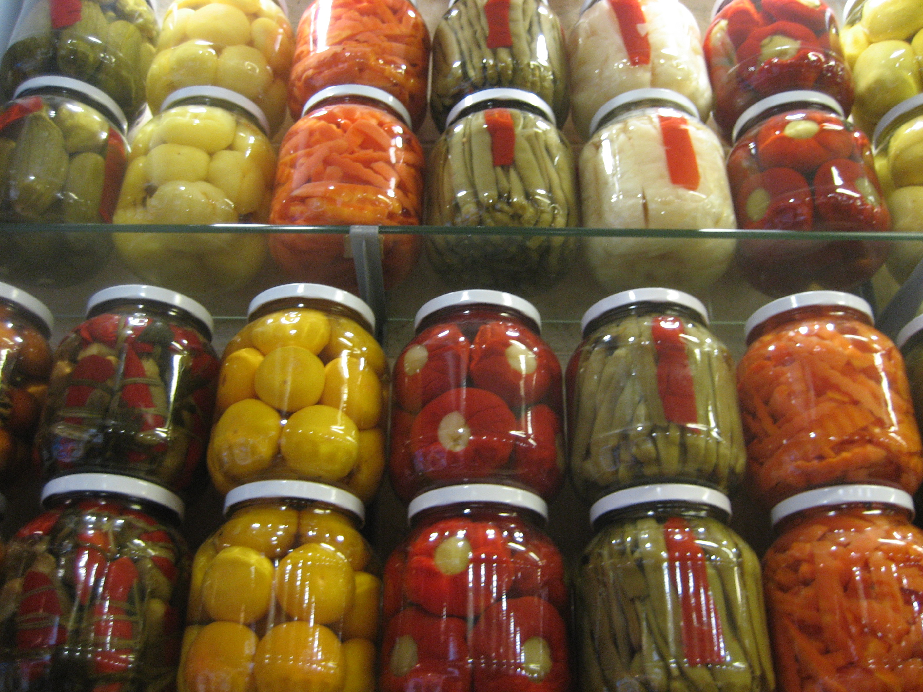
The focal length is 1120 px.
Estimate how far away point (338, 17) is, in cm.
112.3
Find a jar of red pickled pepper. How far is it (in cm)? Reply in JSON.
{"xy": [476, 398], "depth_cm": 87.7}
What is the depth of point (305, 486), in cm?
86.2
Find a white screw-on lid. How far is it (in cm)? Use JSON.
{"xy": [660, 495], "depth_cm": 85.0}
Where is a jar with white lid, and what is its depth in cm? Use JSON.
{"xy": [133, 390], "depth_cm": 88.6}
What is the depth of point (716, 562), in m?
0.822
